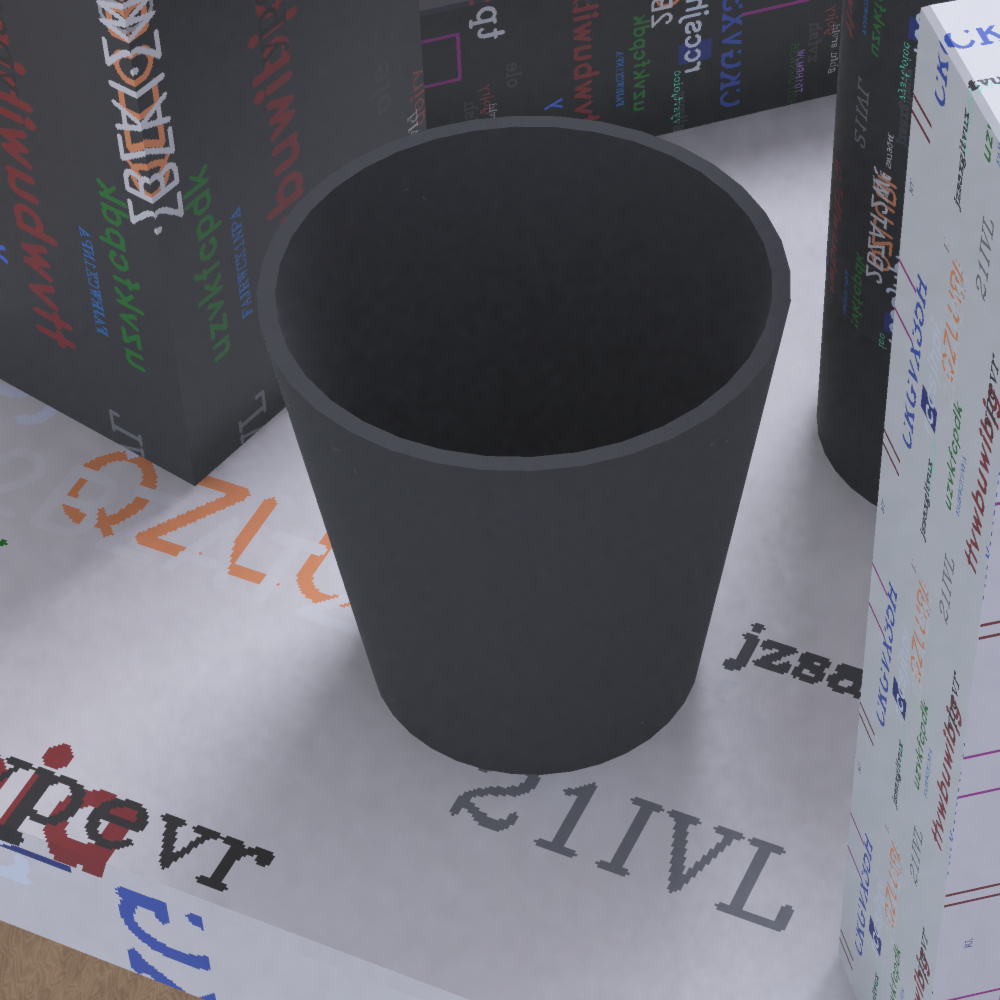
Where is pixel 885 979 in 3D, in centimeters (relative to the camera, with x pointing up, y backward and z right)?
(-7.5, -45.8, 6.0)

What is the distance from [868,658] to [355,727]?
124 millimetres

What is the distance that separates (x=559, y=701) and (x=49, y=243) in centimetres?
13.4

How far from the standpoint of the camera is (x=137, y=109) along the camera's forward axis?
0.50 meters

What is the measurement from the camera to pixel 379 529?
1.537 ft

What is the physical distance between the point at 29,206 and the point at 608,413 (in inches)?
4.48

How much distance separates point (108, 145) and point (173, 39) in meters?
0.03

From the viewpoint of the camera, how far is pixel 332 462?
0.46m

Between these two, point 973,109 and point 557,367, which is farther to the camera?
point 557,367

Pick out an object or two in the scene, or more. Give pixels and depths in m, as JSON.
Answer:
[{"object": "cup", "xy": [528, 353], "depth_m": 0.529}]

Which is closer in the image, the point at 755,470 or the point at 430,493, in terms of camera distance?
the point at 430,493

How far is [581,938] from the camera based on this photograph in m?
0.49

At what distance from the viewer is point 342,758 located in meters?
0.52

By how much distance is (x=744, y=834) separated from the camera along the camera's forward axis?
504 millimetres

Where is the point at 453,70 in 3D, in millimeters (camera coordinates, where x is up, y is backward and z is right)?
(89, -607, -10)

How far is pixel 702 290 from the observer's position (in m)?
0.50

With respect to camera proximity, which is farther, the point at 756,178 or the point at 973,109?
the point at 756,178

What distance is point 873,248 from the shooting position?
518mm
